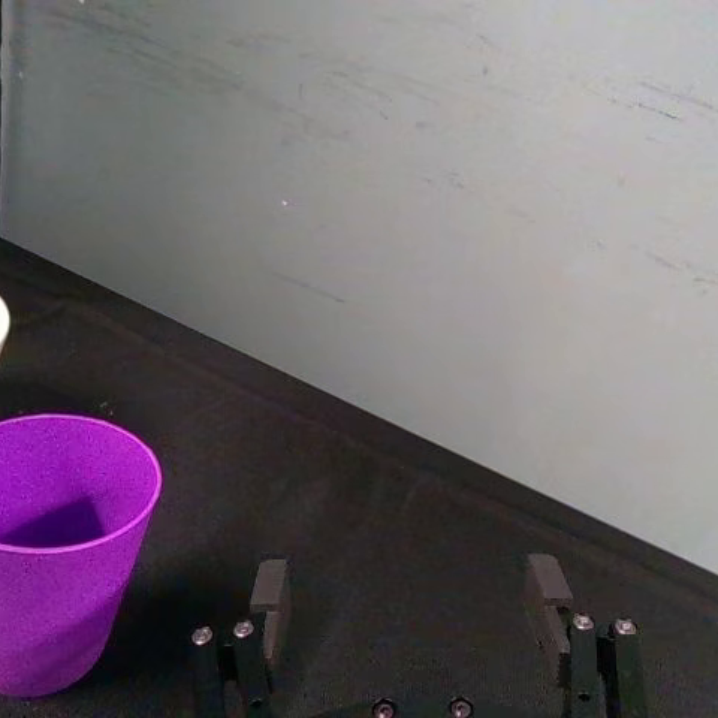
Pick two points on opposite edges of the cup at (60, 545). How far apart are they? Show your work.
Actual span: about 9.7 cm
Endpoints: (30, 416), (89, 668)
Span in the image = sqrt((89 - 30)^2 + (668 - 416)^2) = 259 px
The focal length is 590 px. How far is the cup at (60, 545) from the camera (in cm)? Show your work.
Distance = focal length * actual span / span in the image = 590 * 9.7 / 259 = 22.1 cm
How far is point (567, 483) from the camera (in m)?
0.747
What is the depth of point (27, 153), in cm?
82.3
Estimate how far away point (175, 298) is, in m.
0.828
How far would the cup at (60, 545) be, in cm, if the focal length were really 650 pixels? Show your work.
Distance = focal length * actual span / span in the image = 650 * 9.7 / 259 = 24.3 cm
